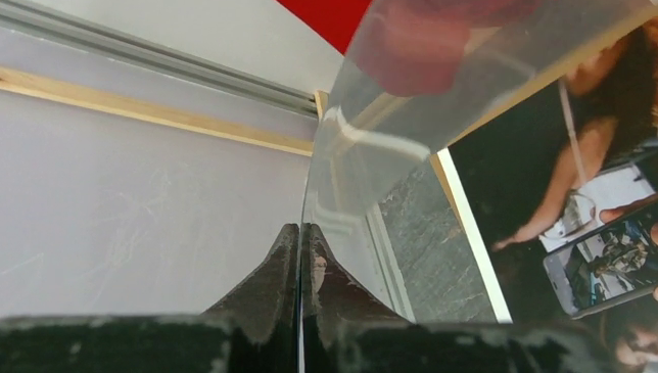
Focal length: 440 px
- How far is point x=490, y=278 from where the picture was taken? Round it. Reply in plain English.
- 0.54 m, roughly.
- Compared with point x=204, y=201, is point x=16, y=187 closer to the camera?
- yes
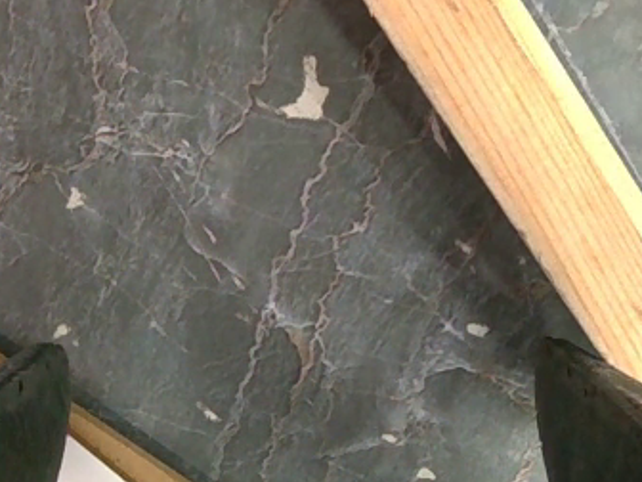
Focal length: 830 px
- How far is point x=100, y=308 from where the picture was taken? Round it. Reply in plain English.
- 0.16 m, roughly.
